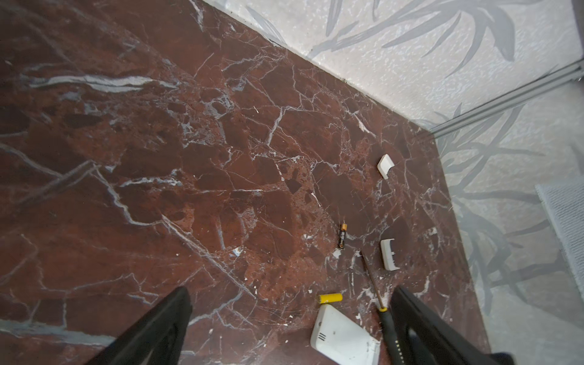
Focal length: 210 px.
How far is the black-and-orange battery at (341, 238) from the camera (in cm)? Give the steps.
Physical span ≈ 4.0 cm
Edges: (340, 248), (344, 224)
Span in pixels = √((344 − 340)² + (248 − 224)²) = 24 px
Depth = focal length × physical span / span in pixels = 210 × 4.0 / 24 = 35.0 cm
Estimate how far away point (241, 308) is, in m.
0.241
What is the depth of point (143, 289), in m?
0.197
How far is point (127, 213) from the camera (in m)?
0.205
